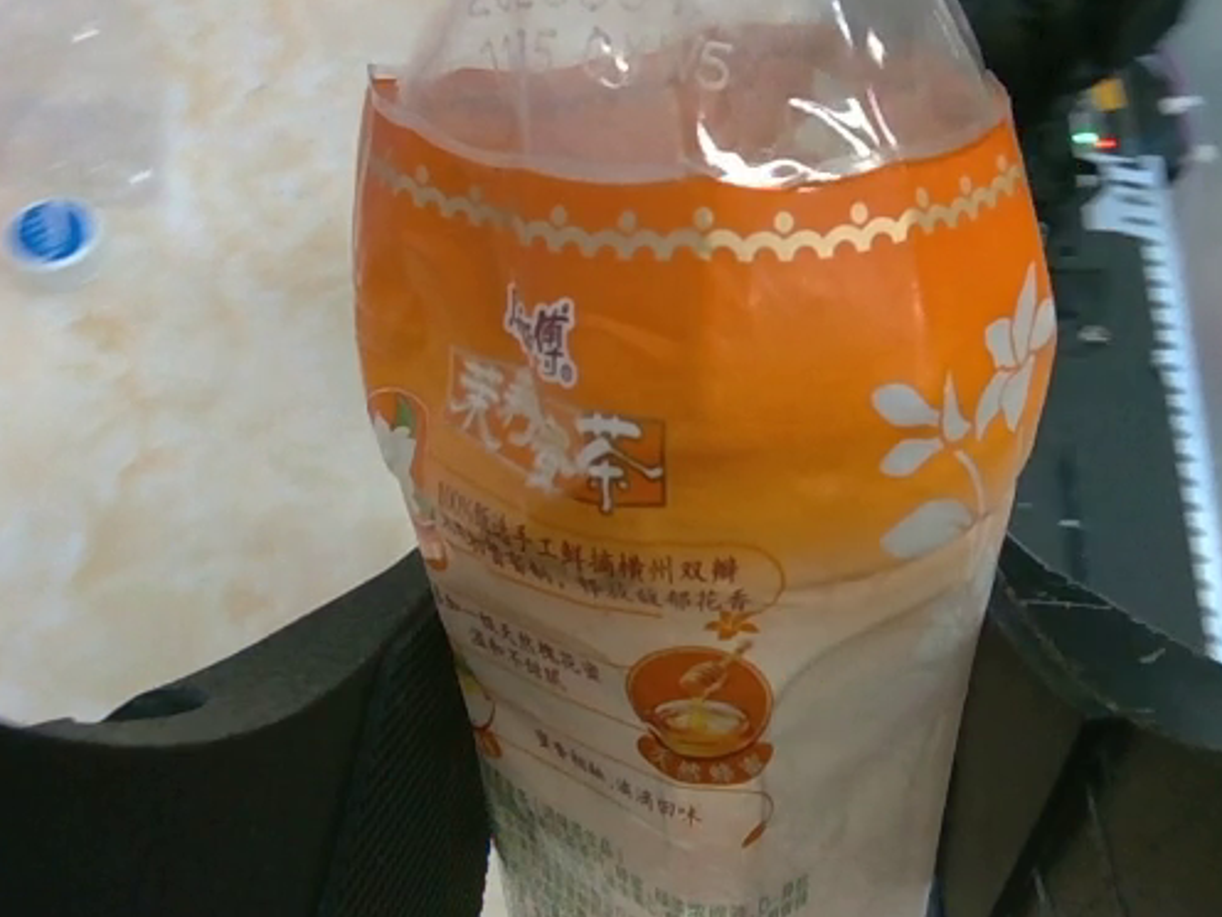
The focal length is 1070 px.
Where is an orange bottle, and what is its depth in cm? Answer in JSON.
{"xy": [705, 314], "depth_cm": 7.0}
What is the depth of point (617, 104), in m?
0.073
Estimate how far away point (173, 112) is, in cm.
41.8
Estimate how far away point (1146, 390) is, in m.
0.466
